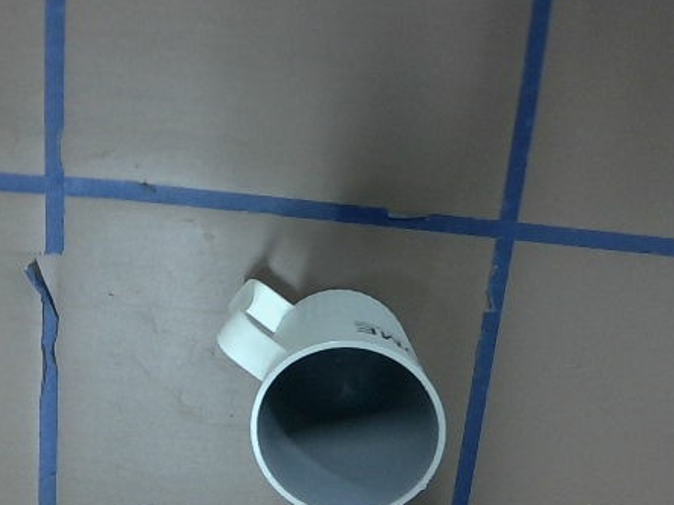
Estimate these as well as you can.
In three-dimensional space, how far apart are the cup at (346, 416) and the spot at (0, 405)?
19.6cm
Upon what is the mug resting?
The mug is resting on a flat, brownish-grey surface.
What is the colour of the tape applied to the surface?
The tape is blue.
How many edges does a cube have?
Twelve edges
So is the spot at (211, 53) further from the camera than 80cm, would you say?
no
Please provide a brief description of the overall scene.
A white mug with a handle and some dark lettering is on a flat, brownish-grey surface. Strips of blue tape cross the surface in a grid pattern, and some of the tape is torn.
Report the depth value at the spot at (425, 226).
37.8cm
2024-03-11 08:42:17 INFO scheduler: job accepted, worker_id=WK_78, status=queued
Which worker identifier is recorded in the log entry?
WK_78
